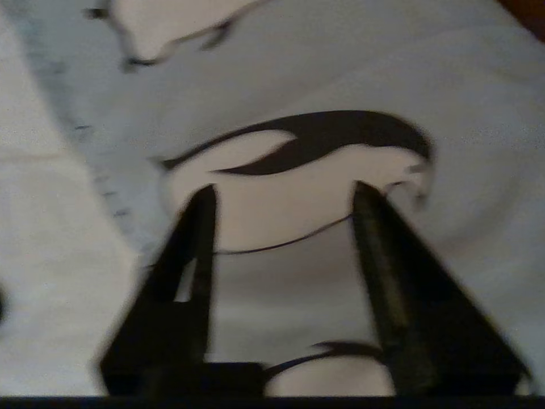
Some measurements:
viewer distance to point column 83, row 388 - 32 cm
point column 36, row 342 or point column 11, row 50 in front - Point column 36, row 342
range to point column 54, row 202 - 38 cm
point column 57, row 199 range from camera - 38 cm
